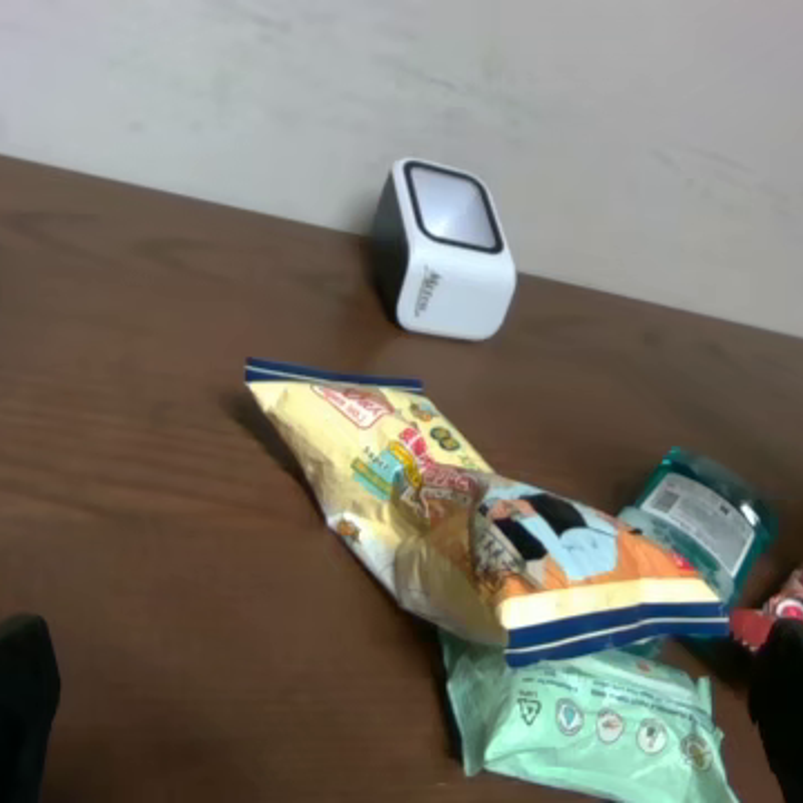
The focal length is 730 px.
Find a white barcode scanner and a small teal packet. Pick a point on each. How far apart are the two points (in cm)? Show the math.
White barcode scanner: pixel (447, 275), depth: about 49.1 cm
Small teal packet: pixel (589, 726), depth: about 26.3 cm
Difference in the image plane: about 20.7 cm
Depth difference = 49.1 - 26.3 = 22.8 cm
Distance = sqrt(difference in the image plane^2 + depth difference^2) = sqrt(20.7^2 + 22.8^2) = 30.8 cm
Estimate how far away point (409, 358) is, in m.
0.491
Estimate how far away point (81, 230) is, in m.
0.467
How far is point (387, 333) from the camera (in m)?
0.505
